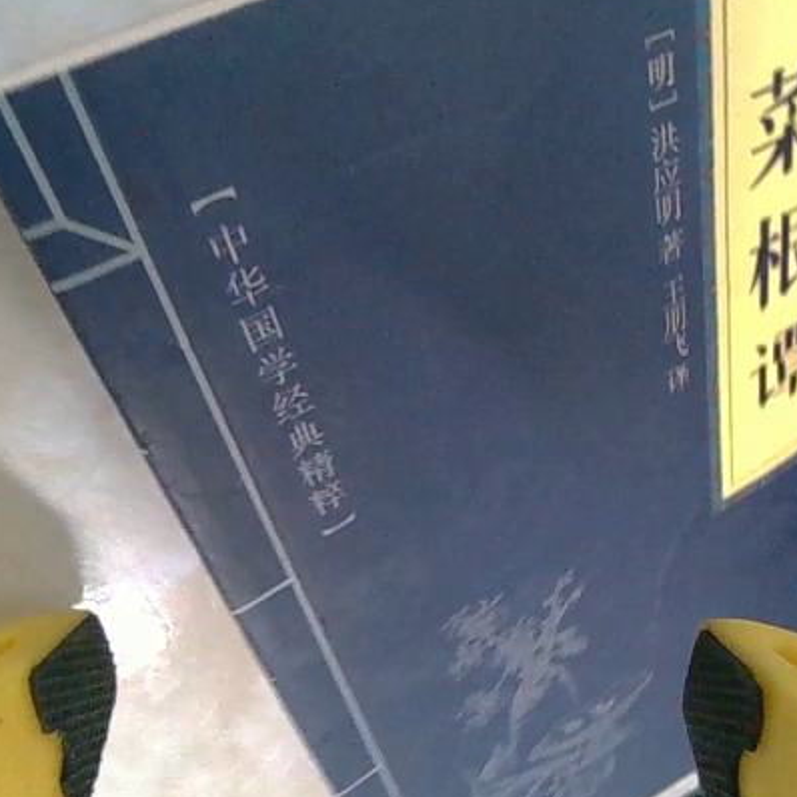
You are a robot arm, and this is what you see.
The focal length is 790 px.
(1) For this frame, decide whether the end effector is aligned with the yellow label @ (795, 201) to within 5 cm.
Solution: No
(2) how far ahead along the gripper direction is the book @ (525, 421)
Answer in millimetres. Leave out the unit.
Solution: 30
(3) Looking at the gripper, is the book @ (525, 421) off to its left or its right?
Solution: right
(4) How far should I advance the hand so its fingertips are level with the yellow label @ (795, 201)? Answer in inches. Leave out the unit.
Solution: 2.2
